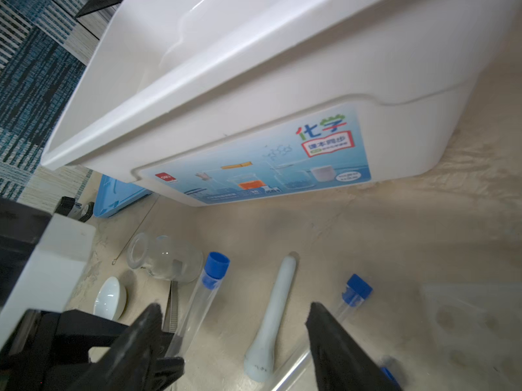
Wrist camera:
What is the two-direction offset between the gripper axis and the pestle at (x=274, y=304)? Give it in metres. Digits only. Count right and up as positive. 0.038, -0.087
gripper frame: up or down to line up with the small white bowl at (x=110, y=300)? down
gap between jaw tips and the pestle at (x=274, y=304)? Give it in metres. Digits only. 0.120
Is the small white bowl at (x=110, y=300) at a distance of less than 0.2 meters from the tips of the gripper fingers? No
